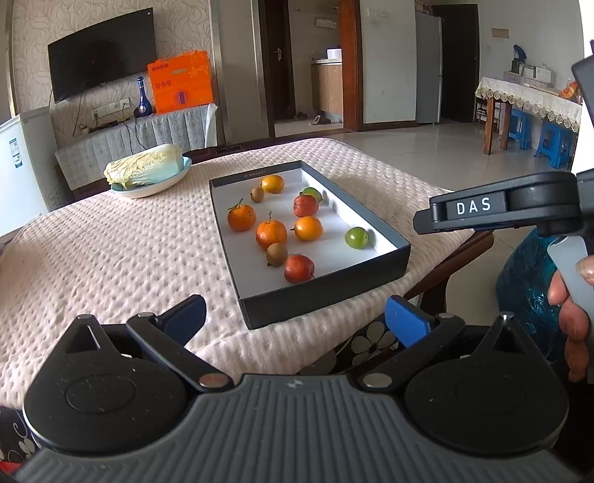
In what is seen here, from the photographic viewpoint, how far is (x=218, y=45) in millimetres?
1758

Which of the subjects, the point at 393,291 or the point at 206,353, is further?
the point at 393,291

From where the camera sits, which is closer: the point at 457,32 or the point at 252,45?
the point at 252,45

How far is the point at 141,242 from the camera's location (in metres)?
0.38

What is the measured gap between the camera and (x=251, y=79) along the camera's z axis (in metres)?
2.00

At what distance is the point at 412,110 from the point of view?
284.3cm

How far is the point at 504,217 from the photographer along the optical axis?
11.5cm

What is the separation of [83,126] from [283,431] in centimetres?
247.0

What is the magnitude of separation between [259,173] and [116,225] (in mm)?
285

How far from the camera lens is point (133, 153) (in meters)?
1.58

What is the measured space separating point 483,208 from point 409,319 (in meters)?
0.07

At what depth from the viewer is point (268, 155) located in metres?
0.67

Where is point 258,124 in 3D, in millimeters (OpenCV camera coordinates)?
(-323, -930, 2235)

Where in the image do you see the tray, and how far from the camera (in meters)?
[327, 294], 0.243 meters

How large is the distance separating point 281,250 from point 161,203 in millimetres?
318

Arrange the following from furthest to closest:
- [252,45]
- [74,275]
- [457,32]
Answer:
[457,32]
[252,45]
[74,275]

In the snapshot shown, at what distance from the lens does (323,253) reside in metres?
0.33

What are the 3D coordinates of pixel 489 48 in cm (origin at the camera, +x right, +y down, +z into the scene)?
(283.3, -271.6, 262.0)
